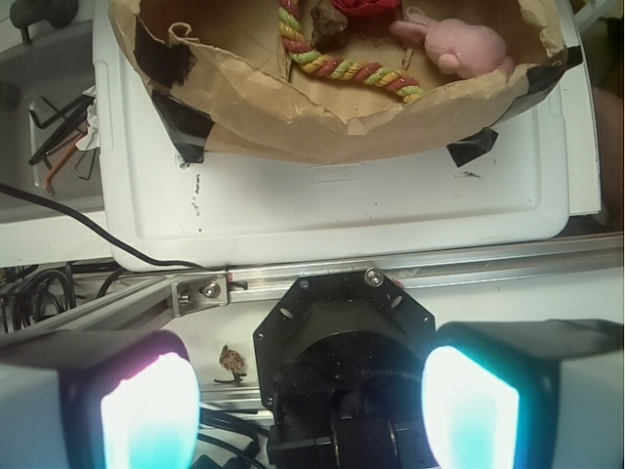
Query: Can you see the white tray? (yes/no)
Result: Yes
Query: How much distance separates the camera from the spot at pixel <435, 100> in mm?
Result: 143 millimeters
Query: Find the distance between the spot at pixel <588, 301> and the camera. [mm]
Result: 282 millimeters
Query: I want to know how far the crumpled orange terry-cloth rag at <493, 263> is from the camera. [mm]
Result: Crumpled orange terry-cloth rag not visible
